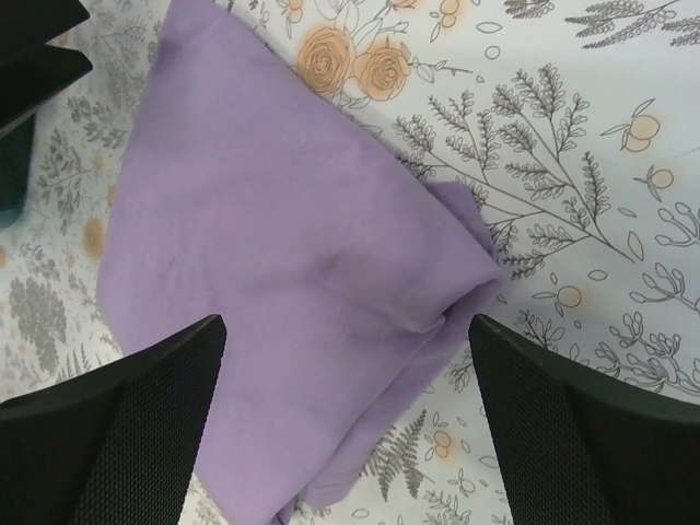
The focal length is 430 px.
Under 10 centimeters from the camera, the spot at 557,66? No.
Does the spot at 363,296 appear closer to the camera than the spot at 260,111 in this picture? Yes.
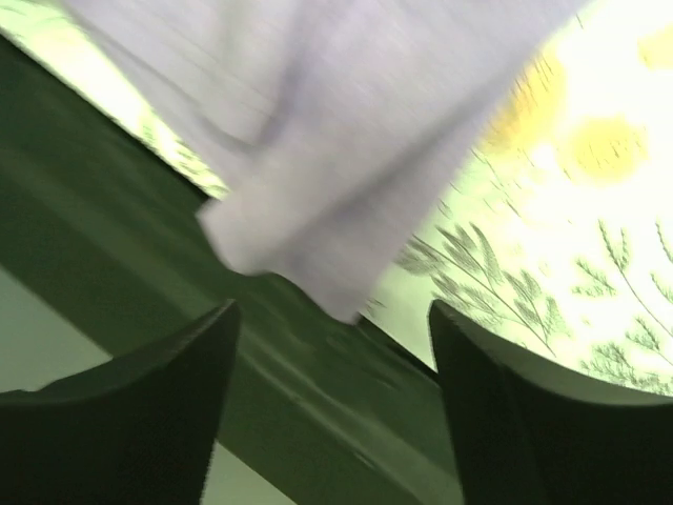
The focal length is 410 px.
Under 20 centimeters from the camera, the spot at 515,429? Yes.
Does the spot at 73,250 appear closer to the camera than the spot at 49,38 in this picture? No.
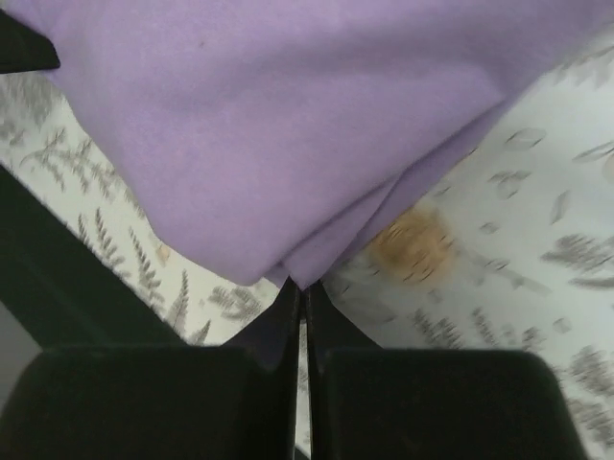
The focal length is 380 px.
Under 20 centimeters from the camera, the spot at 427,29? Yes.
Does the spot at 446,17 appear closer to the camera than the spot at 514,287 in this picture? Yes.
